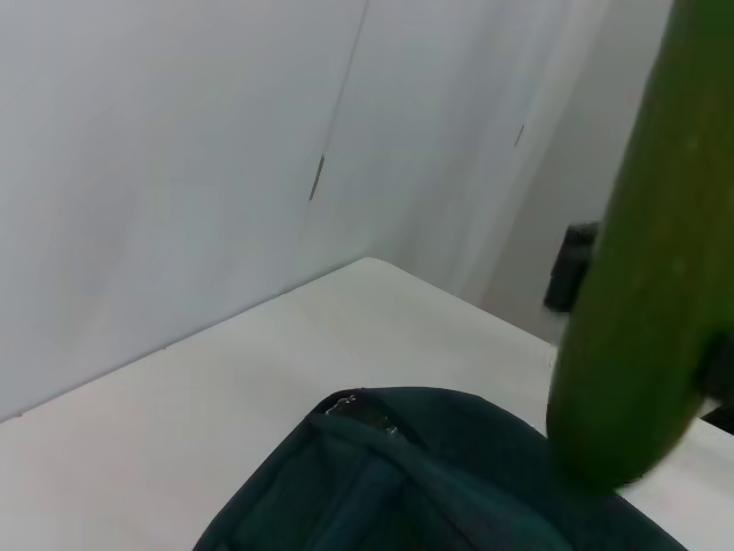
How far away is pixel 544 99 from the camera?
1397 millimetres

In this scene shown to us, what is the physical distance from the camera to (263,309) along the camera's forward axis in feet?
2.211

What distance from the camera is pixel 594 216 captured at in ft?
5.654

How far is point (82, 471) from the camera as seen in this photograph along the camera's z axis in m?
0.425

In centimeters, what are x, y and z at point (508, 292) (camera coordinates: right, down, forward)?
(40.1, 3.6, 188.1)

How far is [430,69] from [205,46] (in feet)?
1.300

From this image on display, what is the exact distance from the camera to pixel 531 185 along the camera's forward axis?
1.766 meters

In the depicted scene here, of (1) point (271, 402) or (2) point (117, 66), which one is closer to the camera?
(2) point (117, 66)

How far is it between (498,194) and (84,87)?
1.148 m

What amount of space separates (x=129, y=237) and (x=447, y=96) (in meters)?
0.528

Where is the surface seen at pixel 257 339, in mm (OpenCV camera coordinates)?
(-91, 54, 624)

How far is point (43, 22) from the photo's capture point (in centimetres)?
33.1

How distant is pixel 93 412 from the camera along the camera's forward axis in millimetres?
473

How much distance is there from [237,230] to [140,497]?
235 mm

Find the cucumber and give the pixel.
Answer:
(641, 264)

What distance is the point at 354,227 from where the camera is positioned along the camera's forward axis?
0.807 metres
